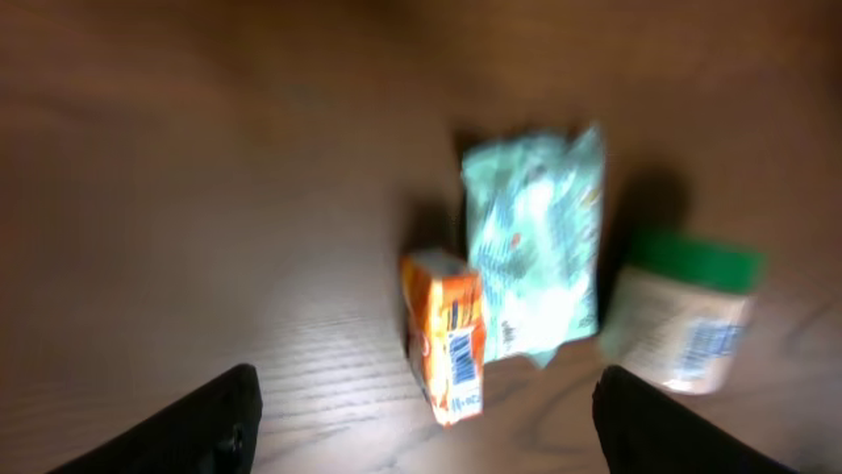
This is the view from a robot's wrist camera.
Operator: How far does the arm still need to advance before the fingertips are even with the small orange cardboard carton near column 445, row 335? Answer in cm. Leave out the unit.
Robot: 8.4
Operator: How far does the arm still need to advance before the fingertips are even with the pale green crinkly plastic pouch near column 534, row 244? Answer in cm. Leave out the unit.
Robot: 13.2
Operator: If the gripper were to line up with the pale green crinkly plastic pouch near column 534, row 244, would it shift left or right?
Robot: right
Operator: Is the small orange cardboard carton near column 445, row 335 on the left or right of the gripper as seen in the photo?
Robot: right
